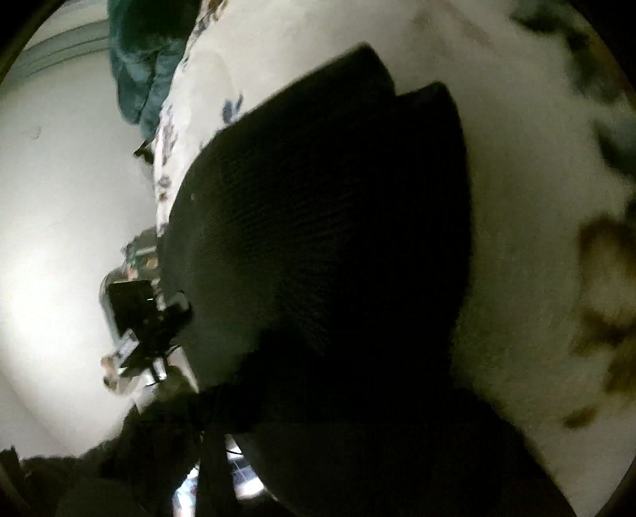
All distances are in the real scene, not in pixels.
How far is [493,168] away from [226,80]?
0.234 metres

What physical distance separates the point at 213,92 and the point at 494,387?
1.079 feet

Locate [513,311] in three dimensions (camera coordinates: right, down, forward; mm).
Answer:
(73, 16, 68)

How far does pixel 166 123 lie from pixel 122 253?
1601 millimetres

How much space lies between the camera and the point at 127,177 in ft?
4.578

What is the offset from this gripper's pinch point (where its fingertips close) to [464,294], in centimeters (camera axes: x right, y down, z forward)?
(5.6, -2.6, -4.8)

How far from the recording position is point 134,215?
4.923 ft

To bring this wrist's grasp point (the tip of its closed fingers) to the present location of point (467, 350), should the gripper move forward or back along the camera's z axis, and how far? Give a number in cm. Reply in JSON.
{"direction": "back", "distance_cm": 4.4}

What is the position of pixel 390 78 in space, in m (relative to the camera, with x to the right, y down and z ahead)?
(0.030, -0.076, 0.073)

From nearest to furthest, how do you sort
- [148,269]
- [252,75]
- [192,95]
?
[252,75], [192,95], [148,269]

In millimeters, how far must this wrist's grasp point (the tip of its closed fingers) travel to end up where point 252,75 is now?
194

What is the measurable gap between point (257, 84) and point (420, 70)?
0.128 m

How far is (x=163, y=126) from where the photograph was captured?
446 millimetres

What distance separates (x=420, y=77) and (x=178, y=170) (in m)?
0.407

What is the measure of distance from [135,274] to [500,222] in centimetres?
173.6

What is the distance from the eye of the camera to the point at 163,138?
44.6 centimetres

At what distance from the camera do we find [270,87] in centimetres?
13.0

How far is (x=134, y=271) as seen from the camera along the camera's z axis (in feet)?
4.180

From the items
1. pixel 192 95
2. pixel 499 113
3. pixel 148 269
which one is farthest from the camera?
pixel 148 269

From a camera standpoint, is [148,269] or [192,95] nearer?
[192,95]

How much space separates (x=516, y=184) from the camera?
0.055 meters

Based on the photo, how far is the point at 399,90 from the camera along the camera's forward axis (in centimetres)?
7.3

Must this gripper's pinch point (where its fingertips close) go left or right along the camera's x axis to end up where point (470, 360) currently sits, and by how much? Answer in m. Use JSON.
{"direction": "right", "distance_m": 0.065}

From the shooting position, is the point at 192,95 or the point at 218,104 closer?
the point at 218,104

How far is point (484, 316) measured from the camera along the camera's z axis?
0.077 metres

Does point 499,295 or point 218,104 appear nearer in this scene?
point 499,295

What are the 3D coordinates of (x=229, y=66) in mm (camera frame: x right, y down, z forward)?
(-81, -189, 160)
